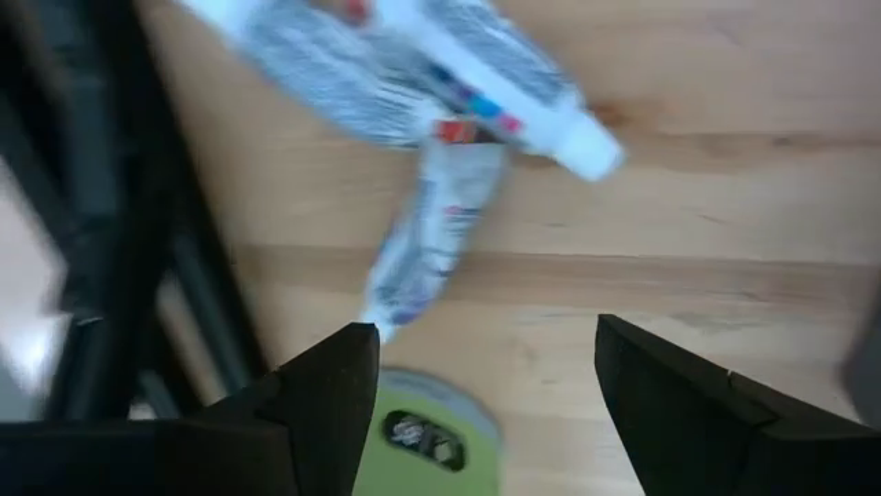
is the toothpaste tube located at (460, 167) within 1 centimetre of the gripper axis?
No.
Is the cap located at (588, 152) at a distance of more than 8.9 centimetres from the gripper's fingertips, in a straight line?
No.
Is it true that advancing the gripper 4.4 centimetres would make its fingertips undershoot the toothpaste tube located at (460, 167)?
Yes.
